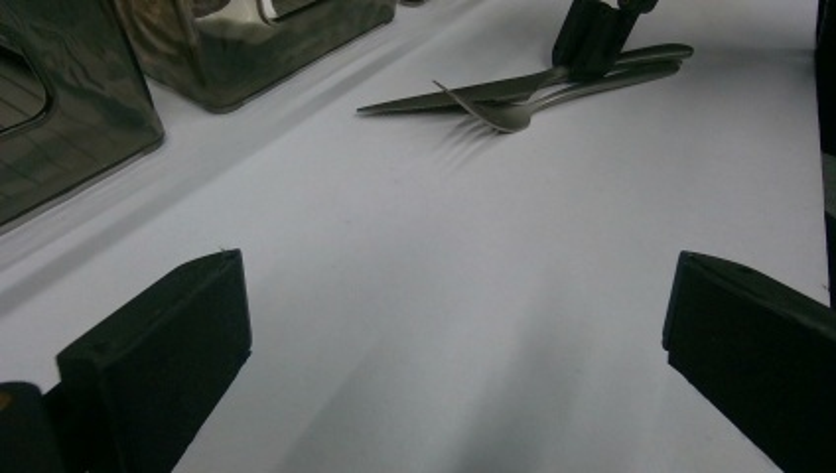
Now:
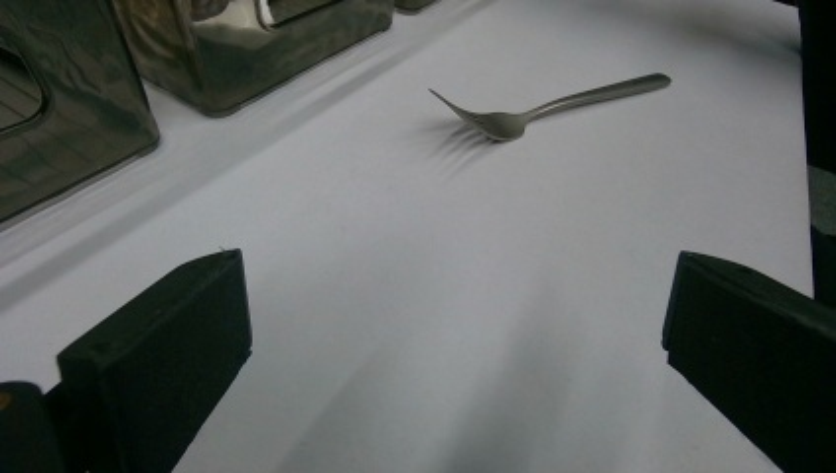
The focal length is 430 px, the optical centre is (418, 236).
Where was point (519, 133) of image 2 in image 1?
[525, 123]
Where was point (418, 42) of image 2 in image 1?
[422, 33]
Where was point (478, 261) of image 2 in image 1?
[485, 253]
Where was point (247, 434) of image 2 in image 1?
[255, 429]
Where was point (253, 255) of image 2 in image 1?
[257, 251]
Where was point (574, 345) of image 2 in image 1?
[584, 337]
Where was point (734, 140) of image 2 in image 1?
[746, 127]
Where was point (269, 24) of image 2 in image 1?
[271, 18]
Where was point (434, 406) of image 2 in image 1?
[442, 400]
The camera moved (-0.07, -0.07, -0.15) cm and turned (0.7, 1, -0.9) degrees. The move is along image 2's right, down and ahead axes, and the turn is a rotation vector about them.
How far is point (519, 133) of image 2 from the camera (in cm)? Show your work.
In image 1: (525, 123)
Lens distortion: small
Corrected for the turn = (525, 123) rotated by (-0.7, -1, 0.9) degrees = (518, 131)
Parallax in y = 131 - 133 = -2 px, too small to triangulate
Depth by eye ≈ 22.5 cm
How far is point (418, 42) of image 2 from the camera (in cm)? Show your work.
In image 1: (422, 33)
Lens distortion: small
Corrected for the turn = (422, 33) rotated by (-0.7, -1, 0.9) degrees = (418, 39)
Parallax in y = 39 - 42 = -3 px, too small to triangulate
Depth by eye ≈ 27.8 cm
